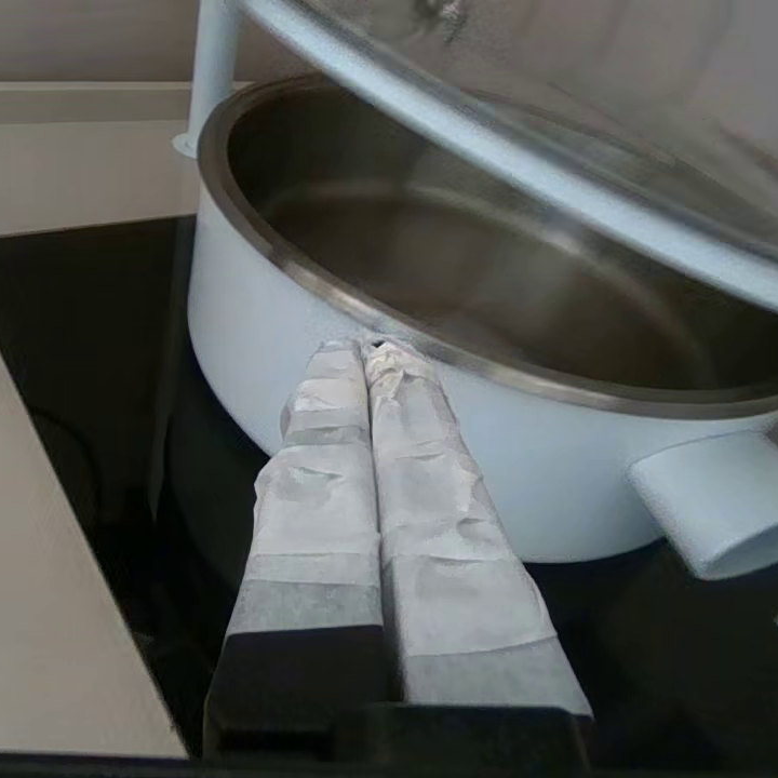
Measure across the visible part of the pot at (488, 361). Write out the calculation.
Actual size ≈ 25.5 cm
Opposite edges: (199, 217), (771, 503)
Apparent size = √((771 - 199)² + (503 - 217)²) = 640 px
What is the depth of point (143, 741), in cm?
22.1
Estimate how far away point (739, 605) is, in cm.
32.2
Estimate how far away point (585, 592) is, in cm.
31.1
